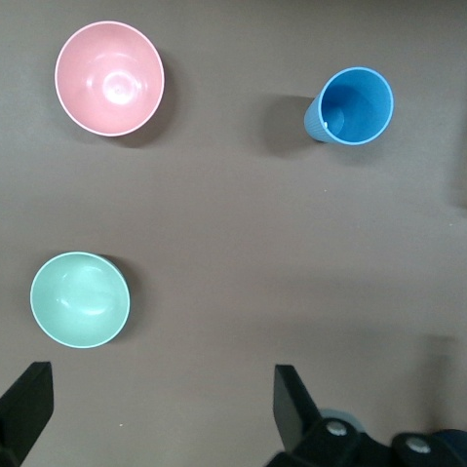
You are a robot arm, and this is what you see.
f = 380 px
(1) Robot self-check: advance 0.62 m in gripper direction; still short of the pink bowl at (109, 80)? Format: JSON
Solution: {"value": false}
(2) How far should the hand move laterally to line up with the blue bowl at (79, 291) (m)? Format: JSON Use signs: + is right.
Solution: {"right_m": -0.150}
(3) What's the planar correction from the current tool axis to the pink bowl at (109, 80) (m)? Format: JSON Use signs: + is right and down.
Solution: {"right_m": -0.095, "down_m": -0.226}
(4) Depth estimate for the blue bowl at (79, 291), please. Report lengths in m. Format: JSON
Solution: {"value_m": 0.553}
